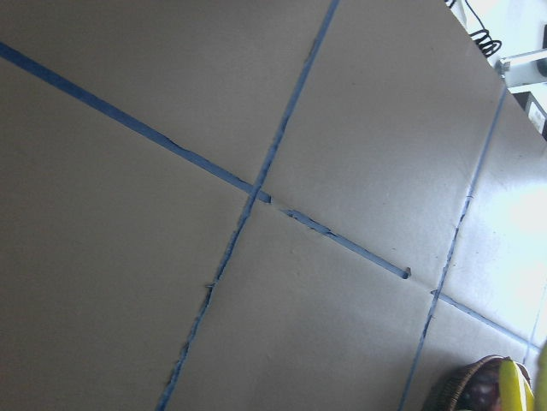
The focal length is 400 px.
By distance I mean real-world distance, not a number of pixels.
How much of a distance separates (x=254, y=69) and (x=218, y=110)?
63 mm

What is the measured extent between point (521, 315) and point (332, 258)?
0.57 metres

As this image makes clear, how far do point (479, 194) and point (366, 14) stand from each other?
381 mm

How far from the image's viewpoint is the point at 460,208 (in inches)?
26.28

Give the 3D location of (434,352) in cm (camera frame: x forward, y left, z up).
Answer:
(65.6, -26.5, -23.9)

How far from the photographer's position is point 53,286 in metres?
0.33

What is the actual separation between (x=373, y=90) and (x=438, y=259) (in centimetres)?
29.8

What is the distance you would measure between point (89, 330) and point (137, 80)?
226 mm

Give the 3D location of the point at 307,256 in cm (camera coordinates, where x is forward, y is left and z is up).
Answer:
(48.5, -4.1, -5.9)

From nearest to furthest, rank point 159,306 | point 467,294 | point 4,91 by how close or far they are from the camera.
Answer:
point 4,91, point 159,306, point 467,294

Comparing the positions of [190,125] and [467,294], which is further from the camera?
[467,294]

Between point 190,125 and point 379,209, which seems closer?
point 190,125

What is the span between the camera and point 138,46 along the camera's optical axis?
1.168 ft

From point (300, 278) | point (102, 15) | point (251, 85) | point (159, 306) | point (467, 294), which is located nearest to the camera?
point (102, 15)

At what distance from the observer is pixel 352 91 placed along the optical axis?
1.669ft

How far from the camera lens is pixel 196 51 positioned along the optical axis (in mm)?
387

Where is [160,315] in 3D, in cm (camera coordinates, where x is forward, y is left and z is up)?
(38.5, 11.0, -10.4)

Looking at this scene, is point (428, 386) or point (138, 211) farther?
point (428, 386)

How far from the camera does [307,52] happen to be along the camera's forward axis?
46.3cm

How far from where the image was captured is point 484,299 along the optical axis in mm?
737

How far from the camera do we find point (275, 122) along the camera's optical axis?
0.45 metres

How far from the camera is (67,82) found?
32.6 cm

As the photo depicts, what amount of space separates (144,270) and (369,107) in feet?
1.15
